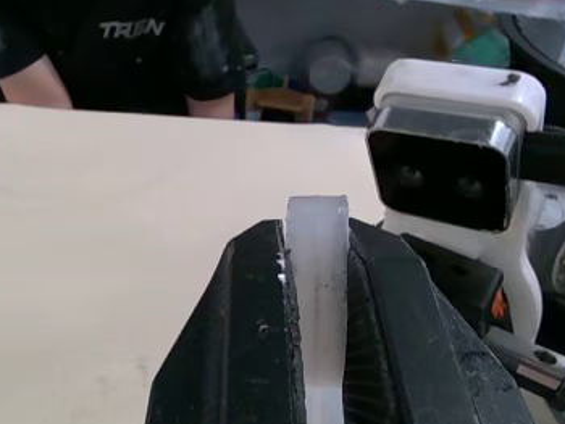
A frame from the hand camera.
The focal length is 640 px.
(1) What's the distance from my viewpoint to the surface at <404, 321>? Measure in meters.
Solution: 0.071 meters
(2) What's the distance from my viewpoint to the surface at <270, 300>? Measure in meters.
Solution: 0.075 meters
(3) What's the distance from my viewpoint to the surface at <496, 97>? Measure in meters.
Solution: 0.184 meters
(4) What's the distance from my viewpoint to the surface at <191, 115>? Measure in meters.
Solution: 0.911 meters
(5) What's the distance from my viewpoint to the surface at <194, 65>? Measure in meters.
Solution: 0.858 meters
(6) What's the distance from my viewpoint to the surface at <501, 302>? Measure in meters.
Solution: 0.235 meters
